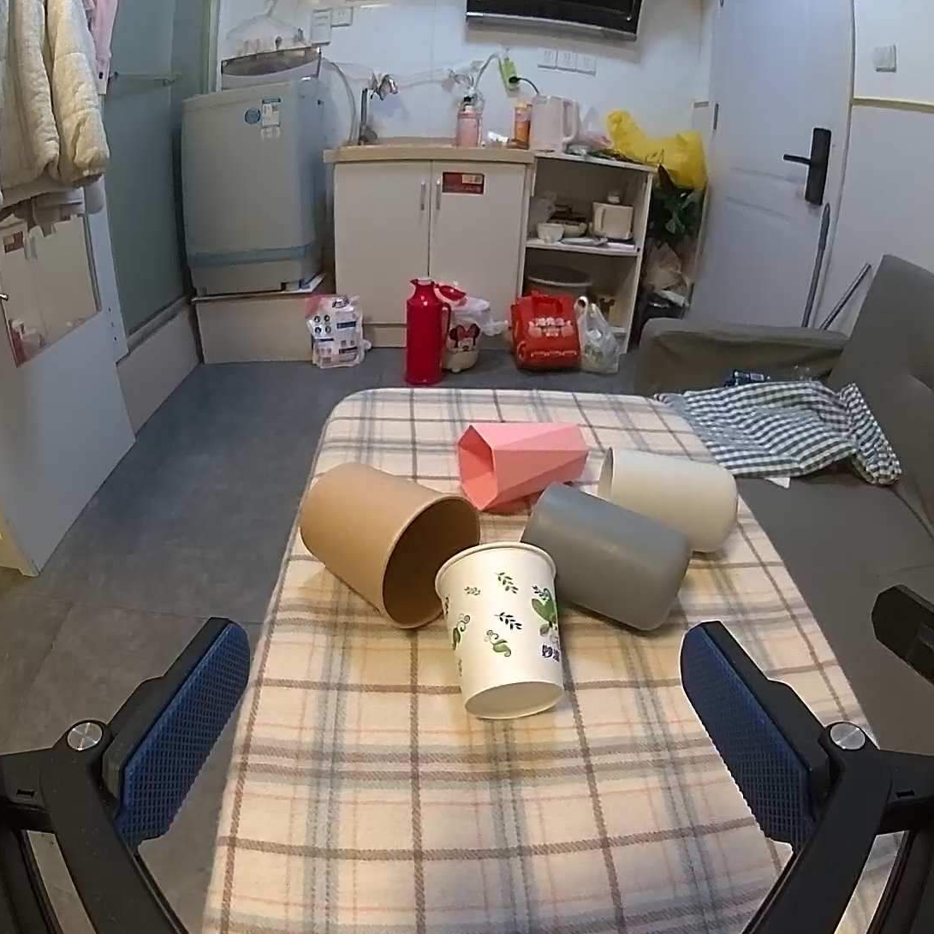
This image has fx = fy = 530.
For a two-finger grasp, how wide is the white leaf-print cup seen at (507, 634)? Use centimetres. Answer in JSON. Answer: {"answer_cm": 5.9}
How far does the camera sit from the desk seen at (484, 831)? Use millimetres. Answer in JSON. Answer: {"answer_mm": 220}
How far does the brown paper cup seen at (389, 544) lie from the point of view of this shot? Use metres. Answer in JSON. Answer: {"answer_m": 0.281}
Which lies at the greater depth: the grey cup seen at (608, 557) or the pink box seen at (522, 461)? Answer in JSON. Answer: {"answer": "pink box"}
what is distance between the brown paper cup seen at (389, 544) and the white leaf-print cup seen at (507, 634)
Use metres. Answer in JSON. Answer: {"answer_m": 0.079}
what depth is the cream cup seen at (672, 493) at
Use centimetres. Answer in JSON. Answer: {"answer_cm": 36.2}
